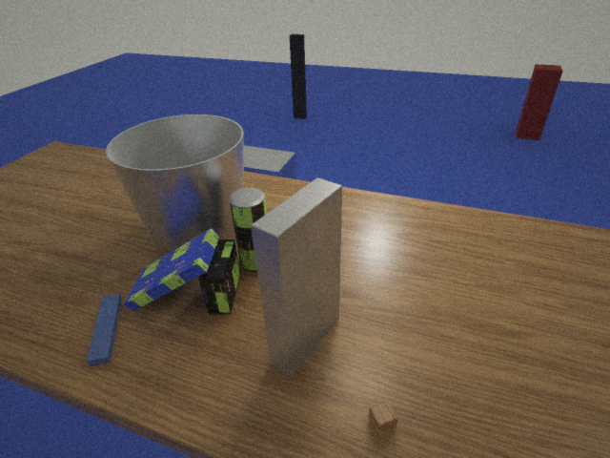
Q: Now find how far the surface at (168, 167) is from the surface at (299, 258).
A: 445mm.
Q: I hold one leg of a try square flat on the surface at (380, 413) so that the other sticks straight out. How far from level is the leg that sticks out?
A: 89 degrees.
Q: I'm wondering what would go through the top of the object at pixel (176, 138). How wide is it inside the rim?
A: 207mm.
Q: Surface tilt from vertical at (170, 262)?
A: 57 degrees.
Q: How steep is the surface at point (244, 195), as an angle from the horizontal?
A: 0 degrees.
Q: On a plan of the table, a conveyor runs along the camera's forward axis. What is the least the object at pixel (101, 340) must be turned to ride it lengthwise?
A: 12 degrees.
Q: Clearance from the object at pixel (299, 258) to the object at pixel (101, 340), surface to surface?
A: 210mm.
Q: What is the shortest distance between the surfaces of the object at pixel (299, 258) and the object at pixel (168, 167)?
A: 191mm.
